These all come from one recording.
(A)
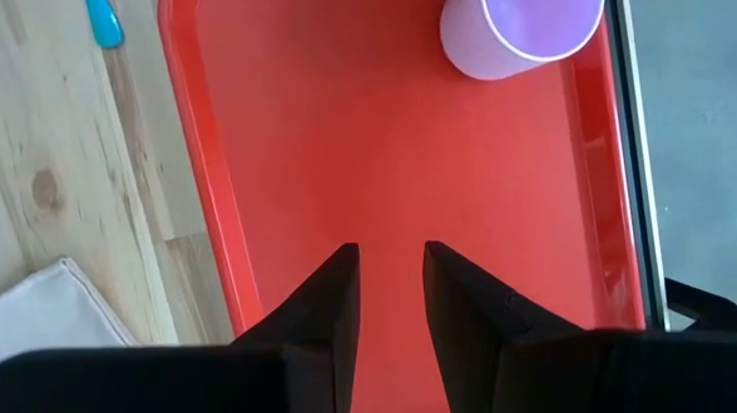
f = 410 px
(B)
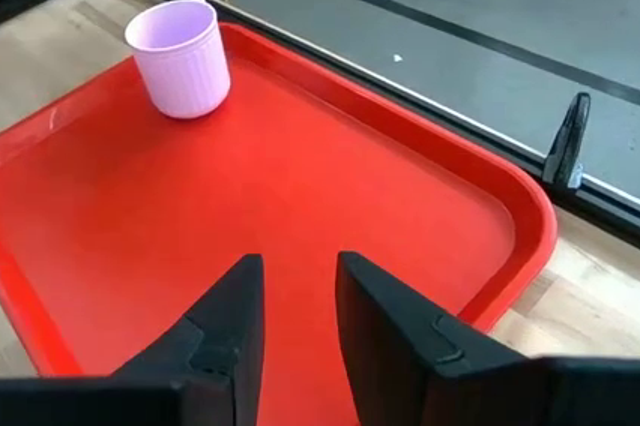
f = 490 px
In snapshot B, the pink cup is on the left.
